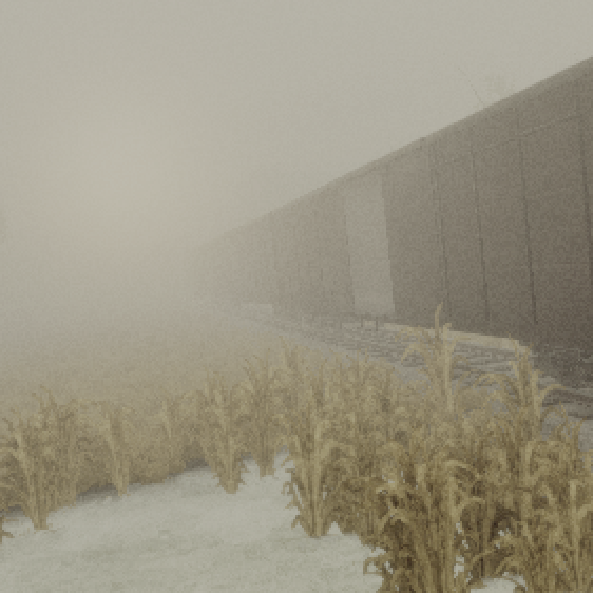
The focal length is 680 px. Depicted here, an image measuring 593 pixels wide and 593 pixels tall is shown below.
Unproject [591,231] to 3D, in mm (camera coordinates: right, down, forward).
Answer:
(3763, -824, 8929)

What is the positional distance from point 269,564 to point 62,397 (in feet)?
36.8

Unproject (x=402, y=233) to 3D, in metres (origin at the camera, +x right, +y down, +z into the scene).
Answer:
(2.20, -1.32, 14.53)

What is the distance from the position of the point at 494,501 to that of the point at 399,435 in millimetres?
3797

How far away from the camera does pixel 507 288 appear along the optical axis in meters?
11.0

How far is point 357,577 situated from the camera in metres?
7.89

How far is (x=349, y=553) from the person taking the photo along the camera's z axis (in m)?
8.48

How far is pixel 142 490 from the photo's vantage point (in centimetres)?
1108

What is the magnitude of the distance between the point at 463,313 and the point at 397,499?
6.33 m

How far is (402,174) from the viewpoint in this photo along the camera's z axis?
1419 centimetres

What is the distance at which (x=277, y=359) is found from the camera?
2041 cm

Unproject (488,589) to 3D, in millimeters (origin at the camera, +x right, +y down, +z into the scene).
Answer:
(1976, 3056, 7069)

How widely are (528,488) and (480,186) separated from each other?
19.5 ft

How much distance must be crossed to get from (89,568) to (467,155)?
28.4 ft

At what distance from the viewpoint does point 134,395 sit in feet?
54.1

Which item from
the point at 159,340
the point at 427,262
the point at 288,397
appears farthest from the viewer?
the point at 159,340

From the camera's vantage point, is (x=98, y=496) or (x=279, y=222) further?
(x=279, y=222)

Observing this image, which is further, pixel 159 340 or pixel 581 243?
pixel 159 340

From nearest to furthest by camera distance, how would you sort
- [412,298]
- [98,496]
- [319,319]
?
[98,496]
[412,298]
[319,319]

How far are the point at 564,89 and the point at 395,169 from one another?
5.53 meters

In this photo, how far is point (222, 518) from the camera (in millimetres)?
9842

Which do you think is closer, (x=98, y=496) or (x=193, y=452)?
(x=98, y=496)
